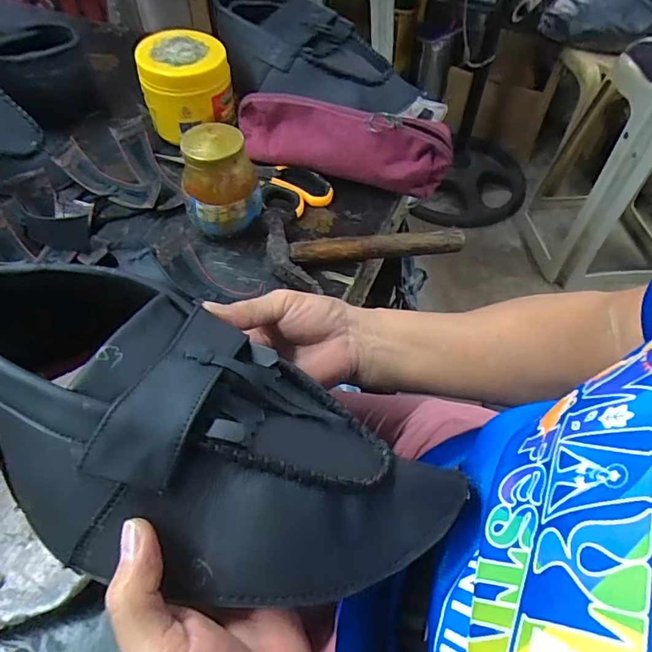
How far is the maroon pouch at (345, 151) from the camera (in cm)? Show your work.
Opposite edges: (238, 124), (450, 163)
True size ≈ 23.0 cm
Size in the image = √((450 − 238)² + (163 − 124)²) = 216 px
Focal length ≈ 490 px
Depth = focal length × true size ÷ size in the image = 490 × 23.0 ÷ 216 = 52.2 cm
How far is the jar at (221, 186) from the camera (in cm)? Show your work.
Opposite edges: (205, 123), (232, 235)
True size ≈ 10.9 cm
Size in the image = √((232 − 205)² + (235 − 123)²) = 115 px
Depth = focal length × true size ÷ size in the image = 490 × 10.9 ÷ 115 = 46.4 cm
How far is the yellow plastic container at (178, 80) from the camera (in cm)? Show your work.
Opposite edges: (148, 35), (178, 146)
True size ≈ 13.2 cm
Size in the image = √((178 − 148)² + (146 − 35)²) = 115 px
Depth = focal length × true size ÷ size in the image = 490 × 13.2 ÷ 115 = 56.2 cm
